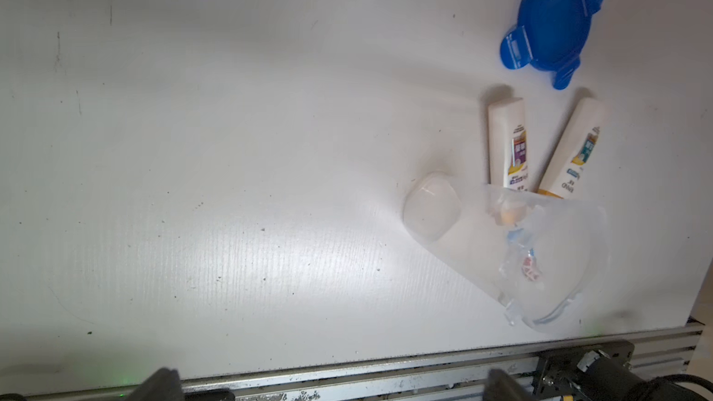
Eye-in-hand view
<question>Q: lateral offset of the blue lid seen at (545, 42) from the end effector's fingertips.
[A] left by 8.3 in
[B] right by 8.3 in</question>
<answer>[B]</answer>
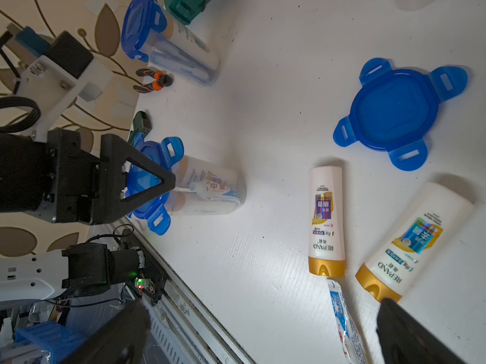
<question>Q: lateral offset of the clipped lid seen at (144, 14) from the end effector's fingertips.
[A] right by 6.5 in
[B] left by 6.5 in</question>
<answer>[B]</answer>
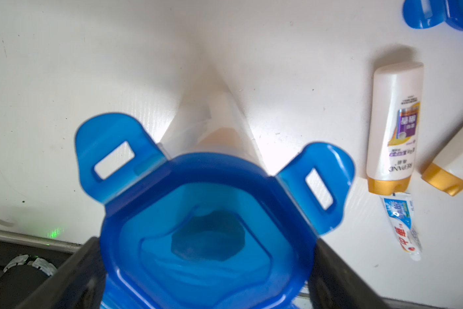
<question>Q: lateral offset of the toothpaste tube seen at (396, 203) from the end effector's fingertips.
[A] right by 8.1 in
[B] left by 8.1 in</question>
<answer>[A]</answer>
